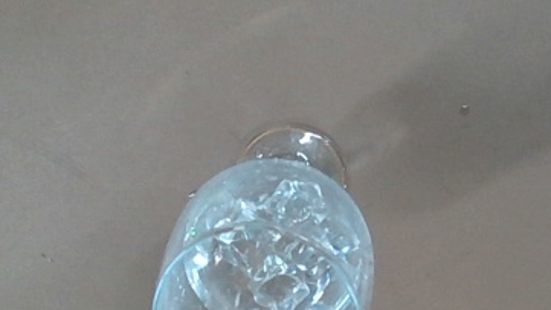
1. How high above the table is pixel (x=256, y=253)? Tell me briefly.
Pixel (x=256, y=253) is 0.165 metres above the table.
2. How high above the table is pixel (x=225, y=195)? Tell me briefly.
Measured up from the table, pixel (x=225, y=195) is at 0.157 metres.
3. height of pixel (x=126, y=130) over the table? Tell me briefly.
Measured up from the table, pixel (x=126, y=130) is at 0.000 metres.
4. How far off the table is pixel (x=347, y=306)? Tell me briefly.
Pixel (x=347, y=306) is 0.174 metres above the table.
